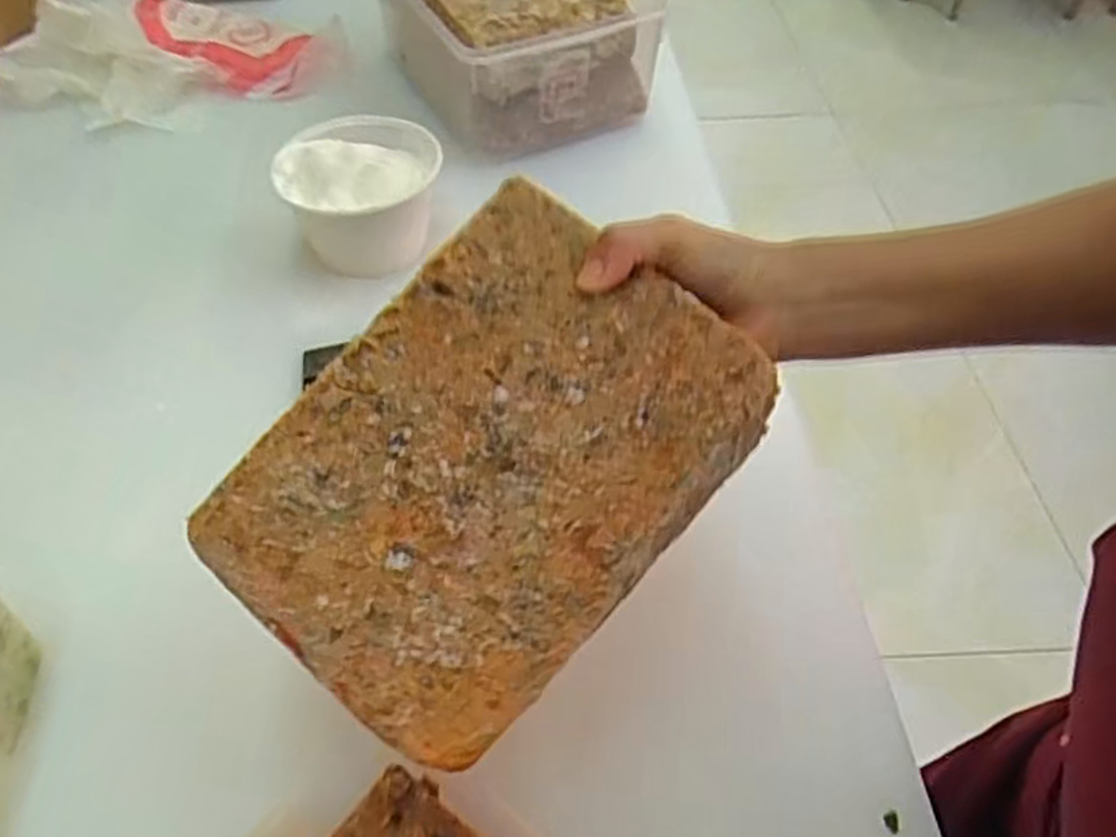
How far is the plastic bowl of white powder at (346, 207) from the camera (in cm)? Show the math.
Endpoints: (270, 168), (441, 168)
Real span ~ 15.4 cm
Apparent span = 441 - 270 = 171 px
Focal length ~ 850 px
Depth = focal length * real span / apparent span = 850 * 15.4 / 171 = 76.5 cm
